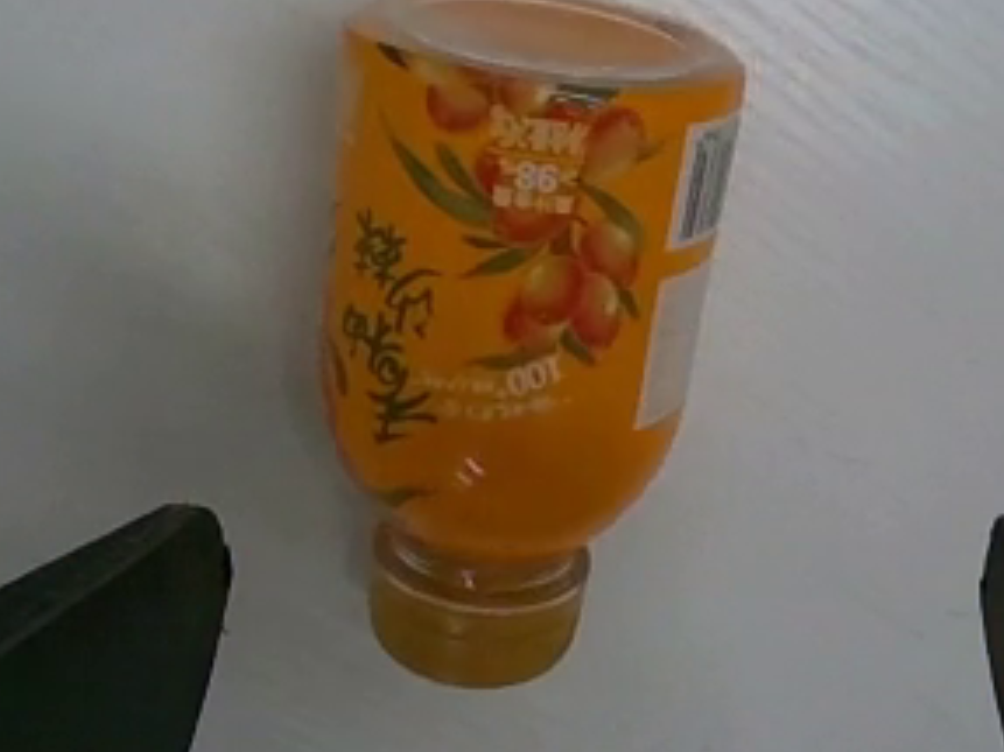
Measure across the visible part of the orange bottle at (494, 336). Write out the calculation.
Actual size ≈ 6.0 cm
Edges: (323, 323), (692, 352)
Apparent size = √((692 − 323)² + (352 − 323)²) = 370 px
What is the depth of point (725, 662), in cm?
29.8
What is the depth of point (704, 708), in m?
0.30
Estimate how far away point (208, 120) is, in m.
0.25
